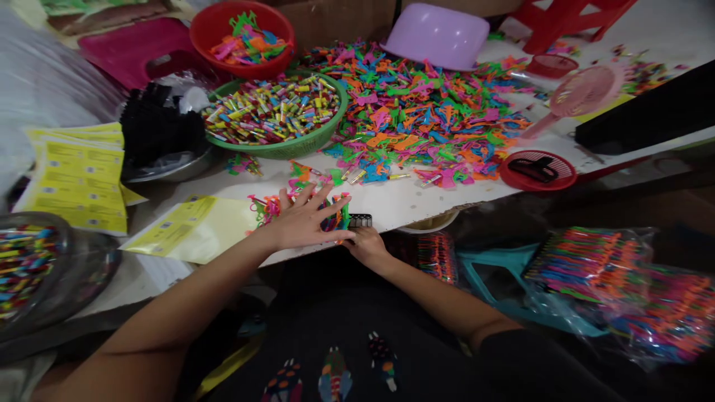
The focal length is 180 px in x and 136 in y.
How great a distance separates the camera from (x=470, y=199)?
42.7 centimetres

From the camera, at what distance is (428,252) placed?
664 millimetres

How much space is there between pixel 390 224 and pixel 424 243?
354 mm

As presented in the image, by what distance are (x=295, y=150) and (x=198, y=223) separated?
334mm

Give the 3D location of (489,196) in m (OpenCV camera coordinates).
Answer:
(0.335, -0.014, 0.424)

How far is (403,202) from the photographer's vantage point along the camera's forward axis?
17.10 inches

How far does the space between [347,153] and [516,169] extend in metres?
0.429

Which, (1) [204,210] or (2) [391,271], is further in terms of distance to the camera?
(1) [204,210]

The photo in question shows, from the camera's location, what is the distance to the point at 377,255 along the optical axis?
311 millimetres

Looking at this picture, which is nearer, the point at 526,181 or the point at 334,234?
the point at 334,234

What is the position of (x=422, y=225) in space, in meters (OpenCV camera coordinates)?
(0.266, 0.116, 0.646)

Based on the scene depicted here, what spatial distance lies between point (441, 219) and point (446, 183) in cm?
28.1

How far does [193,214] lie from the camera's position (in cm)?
44.8

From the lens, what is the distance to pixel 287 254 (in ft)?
1.290

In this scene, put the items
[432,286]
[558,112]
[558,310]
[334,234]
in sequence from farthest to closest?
[558,310]
[558,112]
[432,286]
[334,234]

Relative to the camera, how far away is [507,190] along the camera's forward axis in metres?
0.428

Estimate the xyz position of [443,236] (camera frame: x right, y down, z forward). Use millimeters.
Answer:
(345, 172, 646)

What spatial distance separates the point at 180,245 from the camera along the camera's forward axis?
39.0 centimetres

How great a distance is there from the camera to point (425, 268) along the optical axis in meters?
0.635

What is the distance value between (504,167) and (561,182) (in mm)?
132

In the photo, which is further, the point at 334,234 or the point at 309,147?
the point at 309,147

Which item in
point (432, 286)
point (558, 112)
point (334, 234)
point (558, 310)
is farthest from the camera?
point (558, 310)

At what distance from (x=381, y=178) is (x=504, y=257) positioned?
1.804 feet
